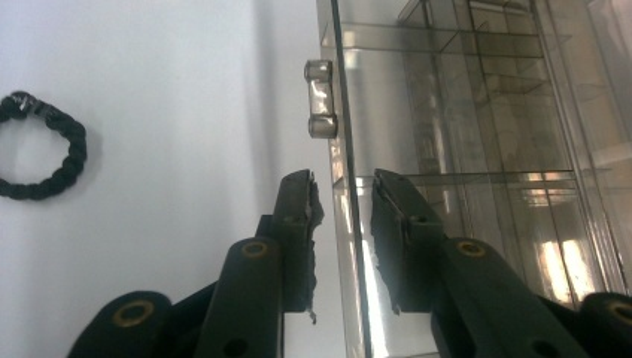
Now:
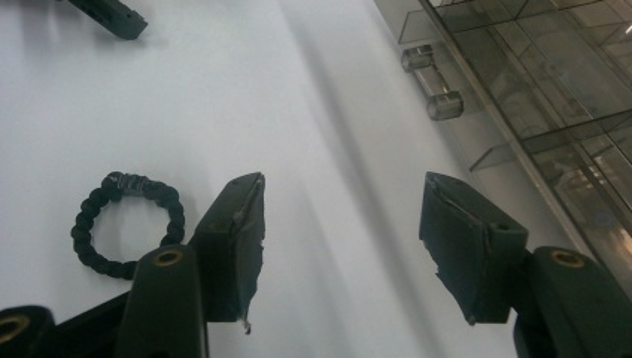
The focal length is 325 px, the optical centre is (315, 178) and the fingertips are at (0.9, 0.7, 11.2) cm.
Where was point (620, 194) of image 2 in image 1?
[468, 229]
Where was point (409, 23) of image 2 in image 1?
[328, 31]
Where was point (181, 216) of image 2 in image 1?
[81, 151]
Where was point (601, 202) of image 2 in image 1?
[458, 227]
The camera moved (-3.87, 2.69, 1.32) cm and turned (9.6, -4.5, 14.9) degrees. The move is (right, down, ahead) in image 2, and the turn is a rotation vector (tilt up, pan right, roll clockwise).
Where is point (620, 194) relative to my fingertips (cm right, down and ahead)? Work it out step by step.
Match in image 1: (468, 229)
Lens distortion: small
Without the rotation = (468, 229) rotated by (-9.6, 4.5, -14.9) degrees = (522, 241)
Shift in x = 522 - 620 = -98 px
Pixels from centre = 522 - 315 = 207 px
Depth = (focal length · move right - pixels from centre · move ahead) / shift = (325 · (-3.87) - 207 · 1.32) / (-98) = (-1257.75 - 273.24) / (-98) = -1530.99 / (-98) = 15.6 cm
Right of the camera ≈ 14.8 cm
Down from the camera ≈ 0.8 cm
From the fingertips = (right, down, depth) - fingertips = (14.8, 0.8, 15.6) - (0.9, 0.7, 11.2) = (13.9, 0.1, 4.4) cm
Would the fingertips close on that exact spot? no
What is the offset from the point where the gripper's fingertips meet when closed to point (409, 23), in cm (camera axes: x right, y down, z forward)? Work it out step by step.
Match in image 1: (328, 31)
Lens distortion: small
Without the rotation = (328, 31) rotated by (-9.6, 4.5, -14.9) degrees = (323, 90)
Shift in x = 323 - 409 = -86 px
Pixels from centre = 323 - 315 = 8 px
Depth = (focal length · move right - pixels from centre · move ahead) / shift = (325 · (-3.87) - 8 · 1.32) / (-86) = (-1257.75 - 10.56) / (-86) = -1268.31 / (-86) = 14.7 cm
Right of the camera = (x - centre x) · depth / focal length = (409 - 315) · 14.7 / 325 = 4.3 cm
Down from the camera = (y - centre y) · depth / focal length = (23 - 178) · 14.7 / 325 = -7.0 cm
From the fingertips = (right, down, depth) - fingertips = (4.3, -7.0, 14.7) - (0.9, 0.7, 11.2) = (3.4, -7.7, 3.5) cm
Would the fingertips close on that exact spot? no
